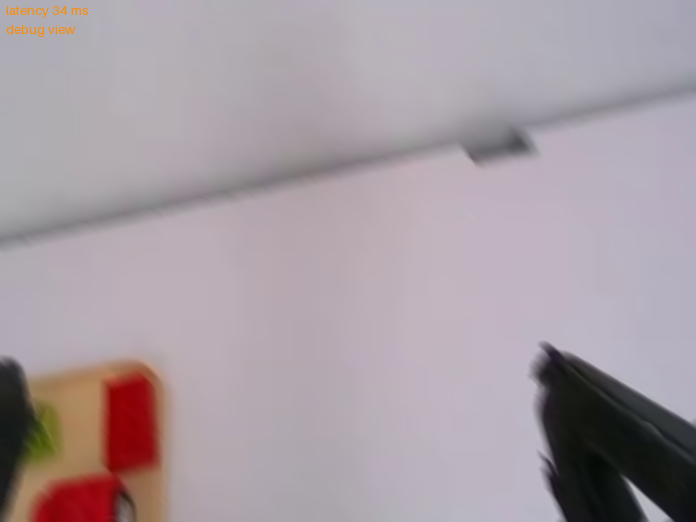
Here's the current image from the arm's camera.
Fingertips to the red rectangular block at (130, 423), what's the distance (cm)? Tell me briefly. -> Around 35.9 cm to the red rectangular block at (130, 423).
